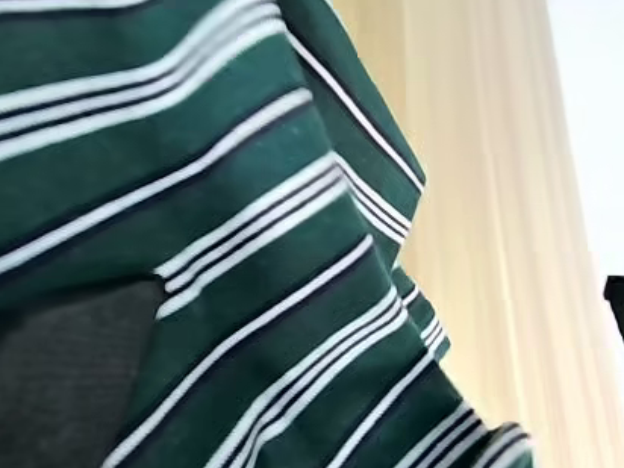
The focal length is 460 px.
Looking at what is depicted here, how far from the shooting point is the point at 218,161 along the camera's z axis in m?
0.11

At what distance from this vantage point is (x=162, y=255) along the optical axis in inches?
3.39

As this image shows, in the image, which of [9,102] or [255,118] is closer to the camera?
[9,102]

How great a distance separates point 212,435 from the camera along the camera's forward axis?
84 millimetres

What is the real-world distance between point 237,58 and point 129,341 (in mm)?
71

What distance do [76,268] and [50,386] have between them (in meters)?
0.02

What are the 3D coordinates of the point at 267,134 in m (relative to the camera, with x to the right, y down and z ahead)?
(-0.011, -0.025, 0.116)

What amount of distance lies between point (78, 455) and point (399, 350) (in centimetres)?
8.5

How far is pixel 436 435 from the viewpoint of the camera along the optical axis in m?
0.12

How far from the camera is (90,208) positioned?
0.08 m

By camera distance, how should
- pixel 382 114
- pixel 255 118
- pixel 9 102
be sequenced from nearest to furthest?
pixel 9 102, pixel 255 118, pixel 382 114

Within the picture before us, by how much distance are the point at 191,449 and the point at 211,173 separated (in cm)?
5.6

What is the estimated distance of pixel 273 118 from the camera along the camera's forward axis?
4.60 inches

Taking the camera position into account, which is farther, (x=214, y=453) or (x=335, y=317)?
(x=335, y=317)

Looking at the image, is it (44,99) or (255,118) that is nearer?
(44,99)

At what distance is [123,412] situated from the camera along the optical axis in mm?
73

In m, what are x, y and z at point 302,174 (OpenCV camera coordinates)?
(-0.002, -0.015, 0.119)

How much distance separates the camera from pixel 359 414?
122mm

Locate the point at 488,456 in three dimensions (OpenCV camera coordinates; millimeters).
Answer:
(47, 59, 117)

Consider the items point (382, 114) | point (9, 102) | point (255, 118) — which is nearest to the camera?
point (9, 102)

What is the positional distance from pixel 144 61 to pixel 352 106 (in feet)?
0.26

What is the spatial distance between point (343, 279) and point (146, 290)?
5.7 cm

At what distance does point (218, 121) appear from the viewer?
11.0 centimetres
